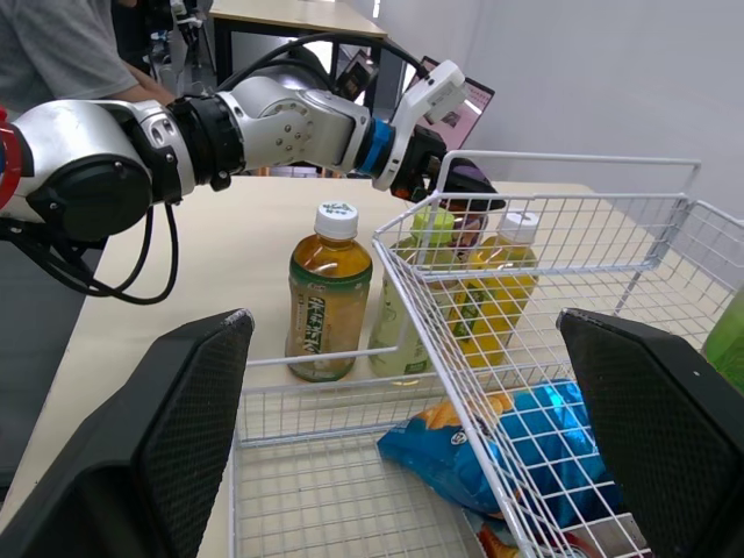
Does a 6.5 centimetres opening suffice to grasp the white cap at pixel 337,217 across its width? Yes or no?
Yes
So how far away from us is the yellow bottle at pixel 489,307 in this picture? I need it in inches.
13.8 inches
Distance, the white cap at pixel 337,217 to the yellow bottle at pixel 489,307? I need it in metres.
0.138 metres
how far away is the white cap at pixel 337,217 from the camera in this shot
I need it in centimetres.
30.0 centimetres
